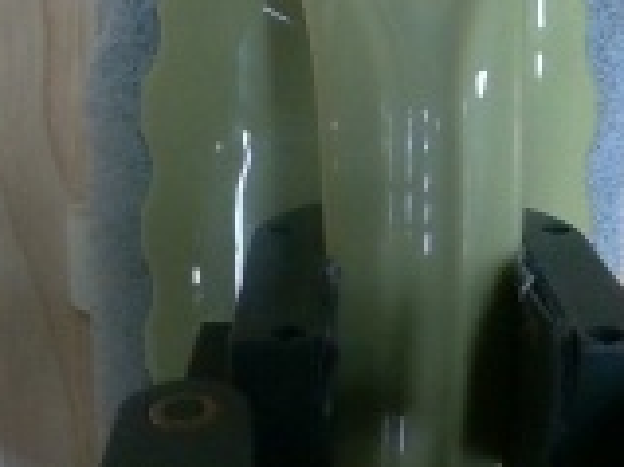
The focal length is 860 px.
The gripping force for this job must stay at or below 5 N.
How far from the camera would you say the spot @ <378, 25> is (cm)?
approximately 8.5cm
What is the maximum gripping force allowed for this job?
The maximum gripping force allowed is 5 N.
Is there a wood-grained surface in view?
Yes, along the left side.
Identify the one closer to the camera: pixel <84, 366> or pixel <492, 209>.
pixel <492, 209>
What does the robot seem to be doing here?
It seems to be gripping a shiny plastic piece that looks like a handle.
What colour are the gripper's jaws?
The gripper's jaws are black.
